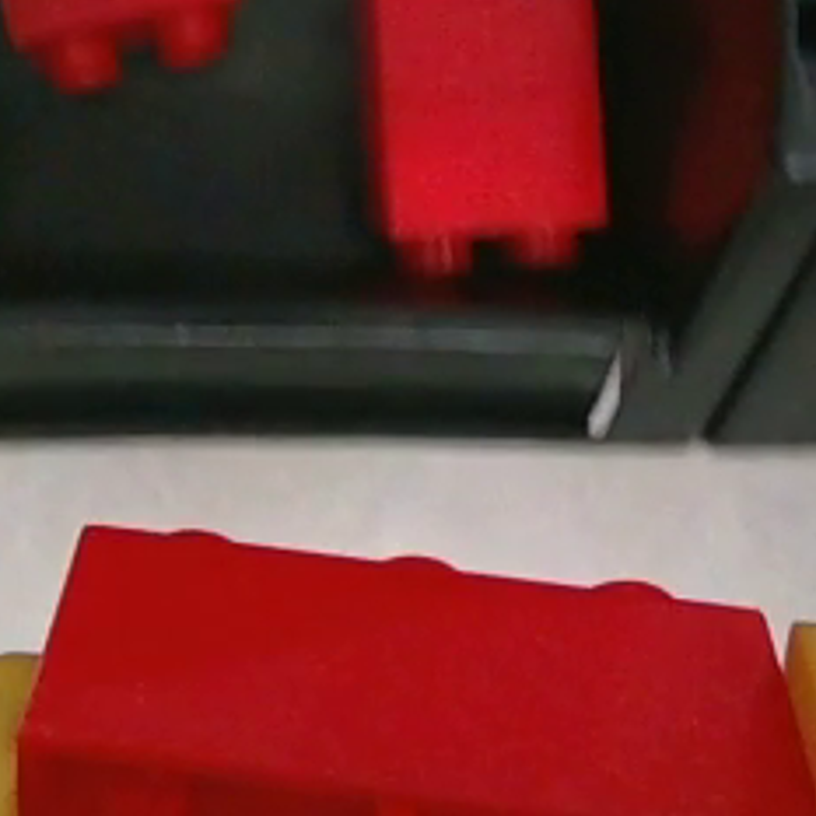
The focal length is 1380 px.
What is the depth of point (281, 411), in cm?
19.1
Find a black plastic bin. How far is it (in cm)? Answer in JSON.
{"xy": [15, 257], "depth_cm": 21.6}
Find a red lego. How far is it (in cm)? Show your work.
Position in the image: (390, 803)
Endpoints: (19, 787), (810, 787)
Apparent span = 810 − 19 = 791 px
Real span ≈ 4.4 cm
Distance from the camera = focal length × real span / apparent span = 1380 × 4.4 / 791 = 7.7 cm
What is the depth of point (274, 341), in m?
0.181
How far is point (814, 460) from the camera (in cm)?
23.8
